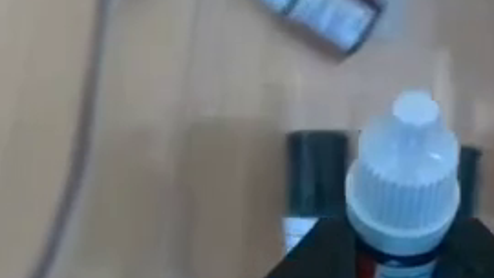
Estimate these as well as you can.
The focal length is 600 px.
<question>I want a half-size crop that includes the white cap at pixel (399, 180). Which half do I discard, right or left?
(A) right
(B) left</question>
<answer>(B) left</answer>
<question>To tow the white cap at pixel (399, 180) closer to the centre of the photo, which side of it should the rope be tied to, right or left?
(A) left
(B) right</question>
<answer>(A) left</answer>
